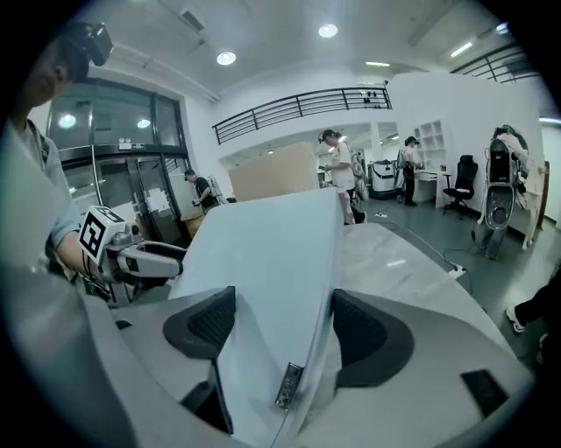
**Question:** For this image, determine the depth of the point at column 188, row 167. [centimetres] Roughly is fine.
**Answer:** 322 centimetres.

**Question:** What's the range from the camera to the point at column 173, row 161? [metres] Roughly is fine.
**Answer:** 2.78 metres.

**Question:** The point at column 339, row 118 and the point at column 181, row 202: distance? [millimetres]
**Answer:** 4971 millimetres.

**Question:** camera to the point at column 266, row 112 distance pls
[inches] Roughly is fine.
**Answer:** 135 inches.

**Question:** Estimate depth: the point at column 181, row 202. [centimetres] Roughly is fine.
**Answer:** 290 centimetres.

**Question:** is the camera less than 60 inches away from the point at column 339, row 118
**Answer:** No.

